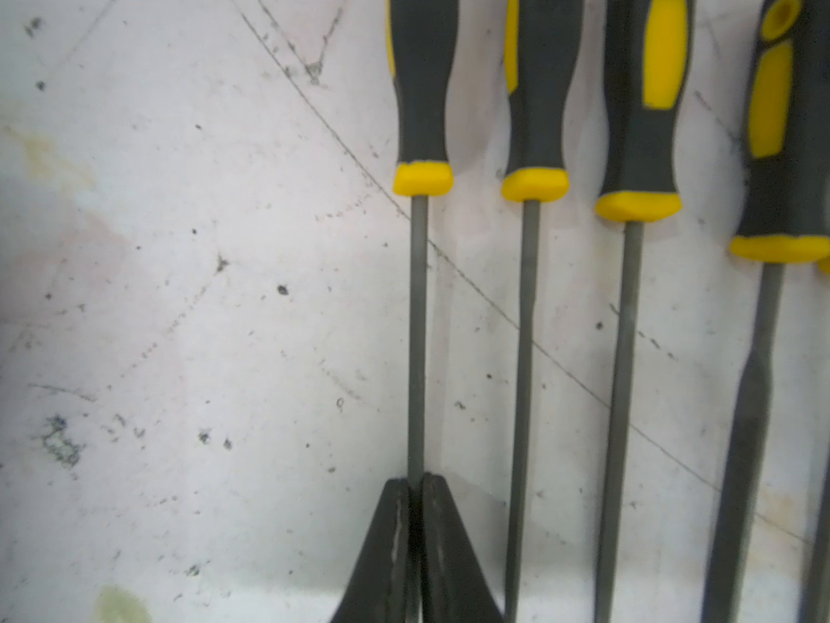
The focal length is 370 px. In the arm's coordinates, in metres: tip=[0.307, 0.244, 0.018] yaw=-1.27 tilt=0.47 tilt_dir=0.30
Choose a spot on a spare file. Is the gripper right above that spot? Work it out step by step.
Spare file: at (417, 336)
Where the gripper would land: (412, 497)
Error right in the picture ≈ 0.001 m
Error up in the picture ≈ 0.040 m
Picture right, in the arm's axes = (cos(yaw), sin(yaw)) = (cos(-1.27), sin(-1.27)) = (0.296, -0.955)
Picture up, in the arm's axes = (-sin(yaw), cos(yaw)) = (0.955, 0.296)
Move = error right × picture right + error up × picture up = 0.001 × (0.296, -0.955) + 0.040 × (0.955, 0.296) = (0.038, 0.011) m
Target = tip + move = (0.307, 0.244) + (0.038, 0.011) = (0.345, 0.255) m
Distance to move = √(0.038² + 0.011²) = 0.040 m
Lined up (within 0.02 m)? 0.040 ≥ 0.02, so no
